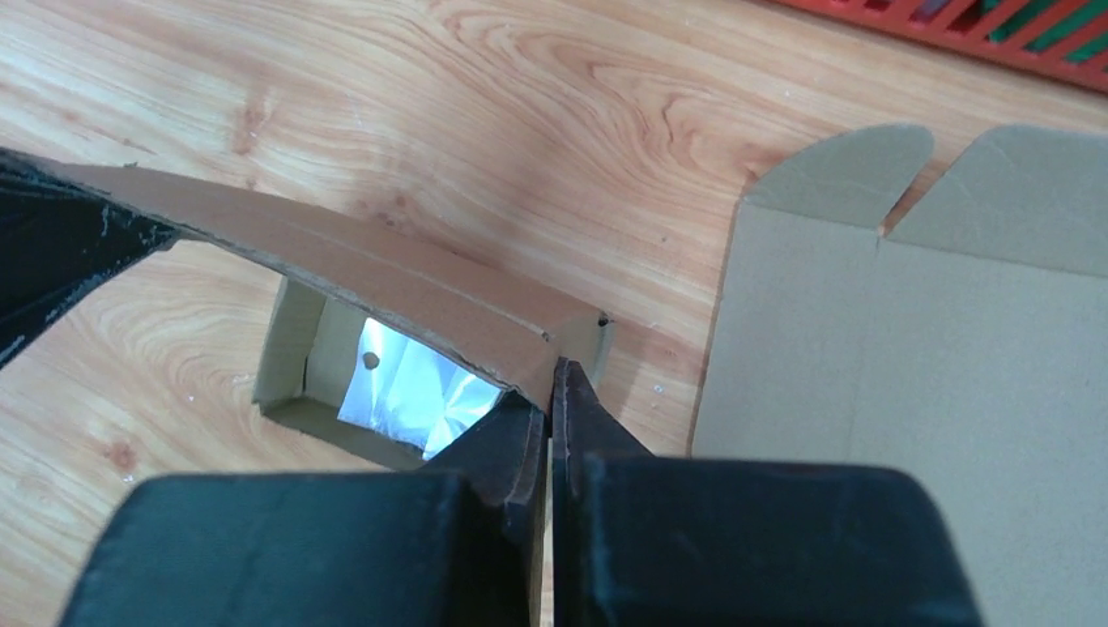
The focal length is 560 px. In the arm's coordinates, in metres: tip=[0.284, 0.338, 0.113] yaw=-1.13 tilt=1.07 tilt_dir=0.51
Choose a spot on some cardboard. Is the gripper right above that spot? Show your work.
Cardboard: pixel (910, 358)
Where the gripper would land: (526, 378)
Error right in the picture: about 0.141 m
Error up in the picture: about 0.012 m
Picture right, in the arm's axes = (cos(yaw), sin(yaw)) = (cos(-1.13), sin(-1.13)) = (0.427, -0.904)
Picture up, in the arm's axes = (-sin(yaw), cos(yaw)) = (0.904, 0.427)
Move = error right * picture right + error up * picture up = 0.141 * (0.427, -0.904) + 0.012 * (0.904, 0.427) = (0.071, -0.122) m
Goal = tip + move = (0.284, 0.338) + (0.071, -0.122) = (0.355, 0.216) m
Length of the move = sqrt(0.071^2 + (-0.122)^2) = 0.141 m
Lined up (within 0.02 m)? 0.141 >= 0.02, so no
